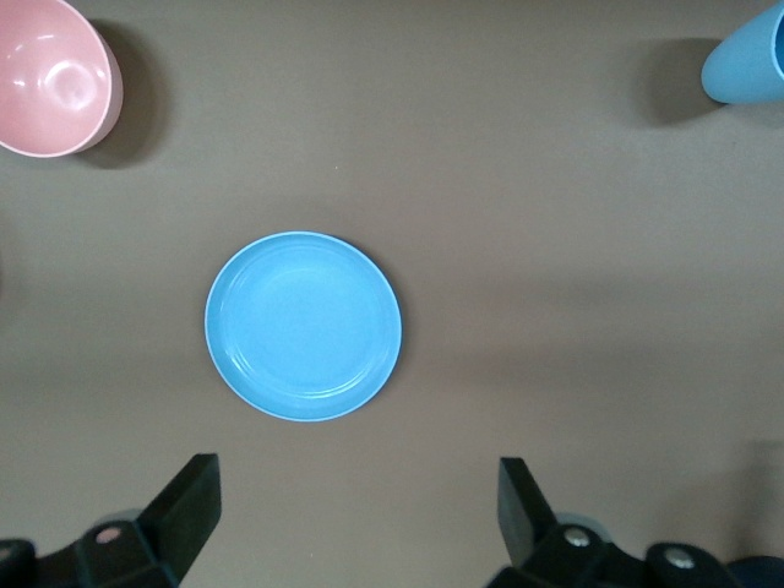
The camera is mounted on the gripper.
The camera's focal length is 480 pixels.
With x growing to the right, is centre_x minus the pink bowl located at (61,82)'s x greater than zero? Answer in JSON. -> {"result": "yes"}
Where should a robot be, left or right of the blue cup, to push it away from the side edge of the picture it's nearest? Answer in JSON. -> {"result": "right"}
Pushing it away from the image centre, which direction does the blue cup go: right or left? Answer in JSON. -> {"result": "right"}
